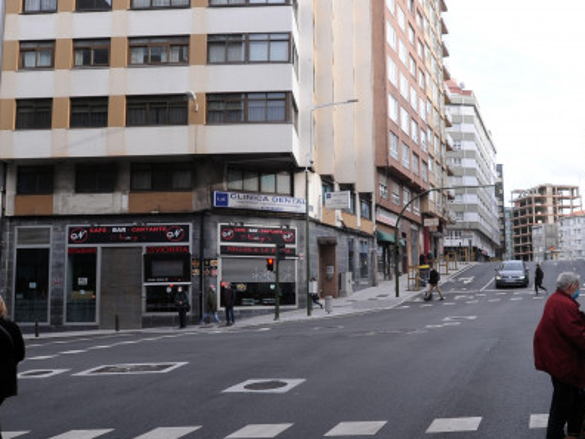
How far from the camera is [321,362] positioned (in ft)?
45.5

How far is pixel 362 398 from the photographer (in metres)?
9.71

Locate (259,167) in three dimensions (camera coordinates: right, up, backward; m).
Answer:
(-1.46, 2.34, -33.51)

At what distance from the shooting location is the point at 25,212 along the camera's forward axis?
110ft

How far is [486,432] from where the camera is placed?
722 centimetres

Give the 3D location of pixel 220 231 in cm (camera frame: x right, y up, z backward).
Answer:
(-301, -49, -3203)

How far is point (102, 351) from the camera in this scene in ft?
66.1

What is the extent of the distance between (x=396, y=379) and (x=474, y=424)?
358cm

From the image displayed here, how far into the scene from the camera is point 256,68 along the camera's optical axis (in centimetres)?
3177

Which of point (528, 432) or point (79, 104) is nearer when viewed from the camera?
point (528, 432)

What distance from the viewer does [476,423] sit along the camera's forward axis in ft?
25.1

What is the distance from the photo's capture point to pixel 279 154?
31.4 m

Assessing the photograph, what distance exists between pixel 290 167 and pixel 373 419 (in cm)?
2617

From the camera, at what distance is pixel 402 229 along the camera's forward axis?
58.9 meters

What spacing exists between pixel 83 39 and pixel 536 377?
28272 mm

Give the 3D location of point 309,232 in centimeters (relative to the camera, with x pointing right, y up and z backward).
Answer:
(82, -60, -3434)

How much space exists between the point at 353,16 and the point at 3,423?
132ft

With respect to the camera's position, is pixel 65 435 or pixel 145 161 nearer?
pixel 65 435

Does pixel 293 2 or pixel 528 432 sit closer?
pixel 528 432

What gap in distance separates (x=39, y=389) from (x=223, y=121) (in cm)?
1995

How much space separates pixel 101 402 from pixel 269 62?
901 inches

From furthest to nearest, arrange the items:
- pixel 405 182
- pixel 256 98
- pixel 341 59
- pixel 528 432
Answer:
1. pixel 405 182
2. pixel 341 59
3. pixel 256 98
4. pixel 528 432

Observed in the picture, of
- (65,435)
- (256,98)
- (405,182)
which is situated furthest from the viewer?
(405,182)
